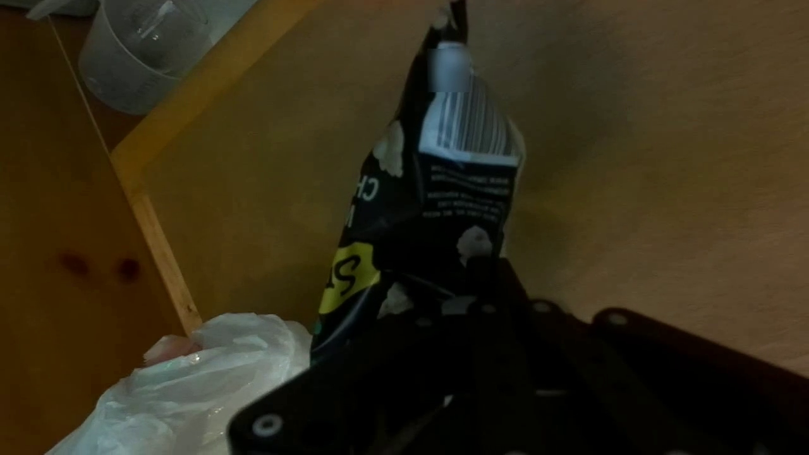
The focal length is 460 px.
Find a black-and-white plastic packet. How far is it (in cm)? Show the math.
Pixel: (431, 201)
Edges: (361, 172), (507, 216)
Span in pixels = sqrt((507 - 361)^2 + (216 - 172)^2) = 152 px
Actual span: about 4.9 cm
Distance from the camera = focal length * actual span / span in pixels = 460 * 4.9 / 152 = 14.8 cm
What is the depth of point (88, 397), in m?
0.459
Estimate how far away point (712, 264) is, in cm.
28.4
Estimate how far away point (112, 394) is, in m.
0.253
